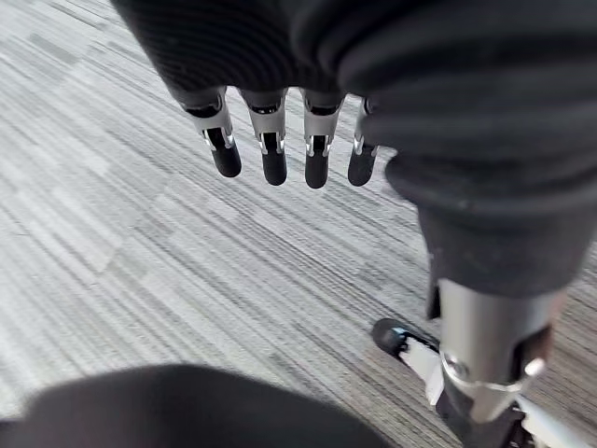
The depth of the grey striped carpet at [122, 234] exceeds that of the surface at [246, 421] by 580 mm.
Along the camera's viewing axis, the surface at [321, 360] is 516 mm out.
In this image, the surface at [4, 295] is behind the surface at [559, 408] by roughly 226 mm.
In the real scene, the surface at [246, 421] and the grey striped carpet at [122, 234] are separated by 708 mm, point to point.
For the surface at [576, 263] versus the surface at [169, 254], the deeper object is the surface at [169, 254].
